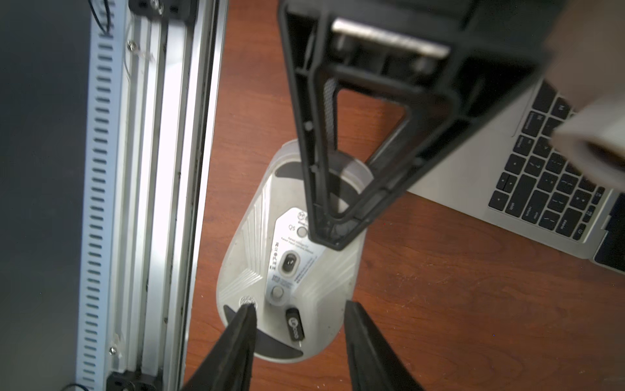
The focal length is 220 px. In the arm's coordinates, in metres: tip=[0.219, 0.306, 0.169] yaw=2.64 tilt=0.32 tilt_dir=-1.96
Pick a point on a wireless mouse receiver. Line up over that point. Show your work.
Wireless mouse receiver: at (295, 327)
Spot straight below the gripper: (305, 310)
Error right in the picture: about -0.004 m
Error up in the picture: about -0.007 m
Picture right, in the arm's axes = (cos(yaw), sin(yaw)) = (cos(2.64), sin(2.64)) = (-0.877, 0.481)
Picture up, in the arm's axes = (-sin(yaw), cos(yaw)) = (-0.481, -0.877)
Move = error right * picture right + error up * picture up = -0.004 * (-0.877, 0.481) + (-0.007) * (-0.481, -0.877) = (0.007, 0.004) m
New position = tip + move = (0.219, 0.306) + (0.007, 0.004) = (0.226, 0.310) m
Length of the move = sqrt(0.007^2 + 0.004^2) = 0.008 m
Lined up before moving (within 0.02 m)? 0.008 < 0.02, so yes
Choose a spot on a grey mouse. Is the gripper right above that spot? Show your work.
Grey mouse: at (243, 263)
Spot straight below the gripper: (305, 310)
Error right in the picture: about -0.028 m
Error up in the picture: about 0.019 m
Picture right, in the arm's axes = (cos(yaw), sin(yaw)) = (cos(2.64), sin(2.64)) = (-0.877, 0.481)
Picture up, in the arm's axes = (-sin(yaw), cos(yaw)) = (-0.481, -0.877)
Move = error right * picture right + error up * picture up = -0.028 * (-0.877, 0.481) + 0.019 * (-0.481, -0.877) = (0.015, -0.030) m
New position = tip + move = (0.219, 0.306) + (0.015, -0.030) = (0.234, 0.276) m
Length of the move = sqrt(0.015^2 + (-0.030)^2) = 0.034 m
Lined up (within 0.02 m)? 0.034 >= 0.02, so no
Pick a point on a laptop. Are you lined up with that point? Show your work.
Laptop: at (473, 189)
Spot straight below the gripper: (305, 310)
Error right in the picture: about 0.177 m
Error up in the picture: about 0.035 m
Picture right, in the arm's axes = (cos(yaw), sin(yaw)) = (cos(2.64), sin(2.64)) = (-0.877, 0.481)
Picture up, in the arm's axes = (-sin(yaw), cos(yaw)) = (-0.481, -0.877)
Move = error right * picture right + error up * picture up = 0.177 * (-0.877, 0.481) + 0.035 * (-0.481, -0.877) = (-0.172, 0.054) m
New position = tip + move = (0.219, 0.306) + (-0.172, 0.054) = (0.047, 0.360) m
Length of the move = sqrt((-0.172)^2 + 0.054^2) = 0.180 m
Lined up (within 0.02 m)? 0.180 >= 0.02, so no
